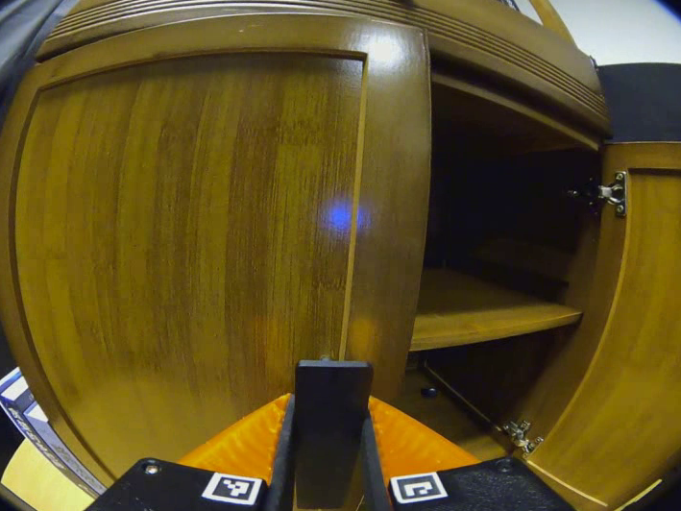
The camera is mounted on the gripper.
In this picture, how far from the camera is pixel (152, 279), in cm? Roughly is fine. 13
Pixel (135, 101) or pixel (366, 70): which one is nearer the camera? pixel (135, 101)
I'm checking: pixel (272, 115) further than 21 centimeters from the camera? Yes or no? No.
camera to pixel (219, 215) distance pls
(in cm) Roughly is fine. 14
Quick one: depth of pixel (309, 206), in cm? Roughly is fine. 15
